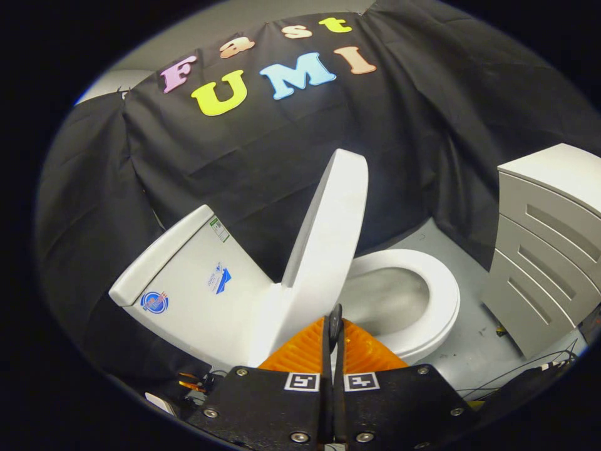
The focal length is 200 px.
In the real scene, the spot at pixel (241, 141) and the tank at (193, 281) are separated by 854mm, point to point.
Between the spot at pixel (354, 380) and the spot at pixel (506, 220), the distance is 453mm.
The z-distance from the camera to the tank at (193, 281) is 339mm.
The spot at pixel (460, 154) appears at a camera distance of 681mm.
The range from the camera to the spot at pixel (241, 141) is 936mm.
